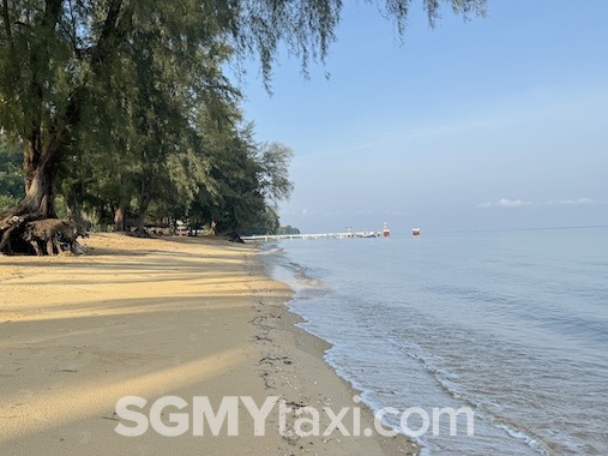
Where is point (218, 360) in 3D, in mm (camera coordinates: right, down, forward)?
(-830, 1292, 5079)

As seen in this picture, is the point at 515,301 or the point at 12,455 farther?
the point at 515,301

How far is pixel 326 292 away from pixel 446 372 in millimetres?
8109

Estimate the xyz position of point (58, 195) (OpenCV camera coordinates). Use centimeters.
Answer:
(-1641, -219, 3493)

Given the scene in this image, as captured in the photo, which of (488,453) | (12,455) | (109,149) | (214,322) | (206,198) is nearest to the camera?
(12,455)

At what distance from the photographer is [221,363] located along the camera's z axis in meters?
5.00

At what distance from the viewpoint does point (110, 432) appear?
9.96 feet

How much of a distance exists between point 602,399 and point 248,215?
45429 millimetres

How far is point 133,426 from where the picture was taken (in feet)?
10.4

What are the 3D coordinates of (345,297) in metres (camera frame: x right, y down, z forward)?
(1.01, 1.66, 12.65)

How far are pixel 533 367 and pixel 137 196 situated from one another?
3513 cm

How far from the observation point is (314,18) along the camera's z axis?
1038 centimetres

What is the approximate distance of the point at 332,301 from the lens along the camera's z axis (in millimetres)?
11640

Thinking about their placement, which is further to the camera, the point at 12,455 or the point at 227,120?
the point at 227,120

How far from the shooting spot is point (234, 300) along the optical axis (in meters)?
9.87

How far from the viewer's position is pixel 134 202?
4242cm

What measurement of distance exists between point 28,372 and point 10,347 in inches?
35.6

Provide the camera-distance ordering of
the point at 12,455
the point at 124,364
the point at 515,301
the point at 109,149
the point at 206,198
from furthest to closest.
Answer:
the point at 206,198 → the point at 109,149 → the point at 515,301 → the point at 124,364 → the point at 12,455

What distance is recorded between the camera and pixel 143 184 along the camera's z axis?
35.6m

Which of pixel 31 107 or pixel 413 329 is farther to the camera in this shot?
pixel 31 107

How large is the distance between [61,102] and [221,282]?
19.4ft

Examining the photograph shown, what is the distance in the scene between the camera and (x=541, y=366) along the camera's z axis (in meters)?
6.11

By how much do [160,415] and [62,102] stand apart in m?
11.6
